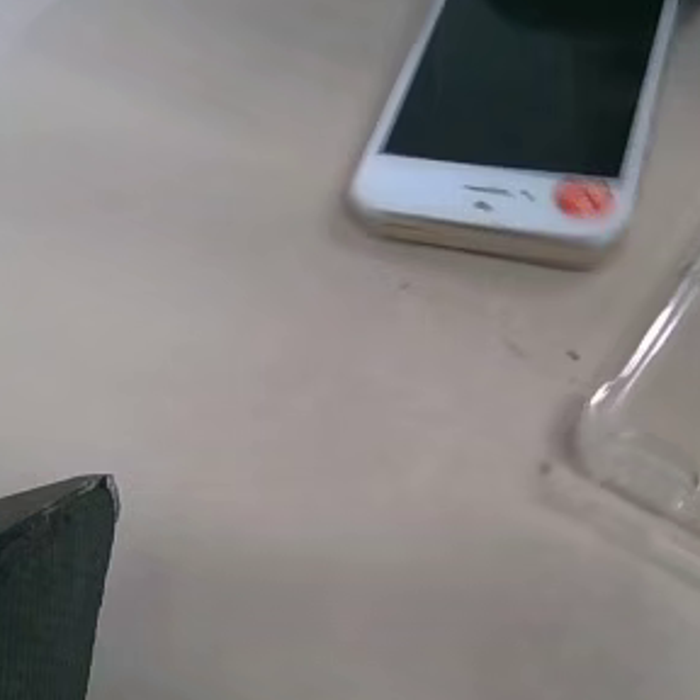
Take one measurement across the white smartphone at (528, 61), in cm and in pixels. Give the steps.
True size ≈ 5.2 cm
Edge pixels: (418, 37), (656, 90)
Apparent size = sqrt((656 - 418)^2 + (90 - 37)^2) = 244 px
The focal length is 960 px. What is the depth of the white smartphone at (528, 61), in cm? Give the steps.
Depth = focal length * true size / apparent size = 960 * 5.2 / 244 = 20.5 cm
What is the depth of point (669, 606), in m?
0.14
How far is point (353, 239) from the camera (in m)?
0.18
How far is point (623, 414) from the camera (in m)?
0.16
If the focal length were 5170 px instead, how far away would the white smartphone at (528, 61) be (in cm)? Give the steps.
Depth = focal length * true size / apparent size = 5170 * 5.2 / 244 = 110.2 cm
